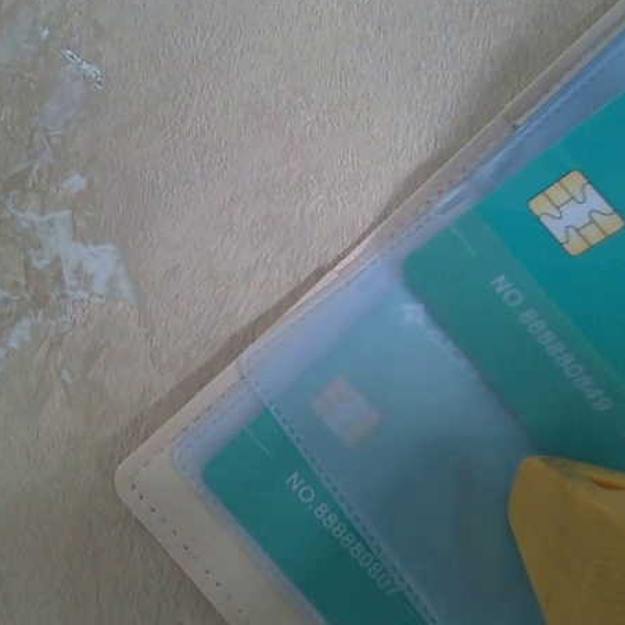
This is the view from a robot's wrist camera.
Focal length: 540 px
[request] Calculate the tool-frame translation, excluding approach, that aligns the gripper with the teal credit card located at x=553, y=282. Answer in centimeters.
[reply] 5.2 centimeters to the right, then 3.4 centimeters up
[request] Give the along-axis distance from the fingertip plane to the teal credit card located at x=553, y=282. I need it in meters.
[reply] 0.010 meters
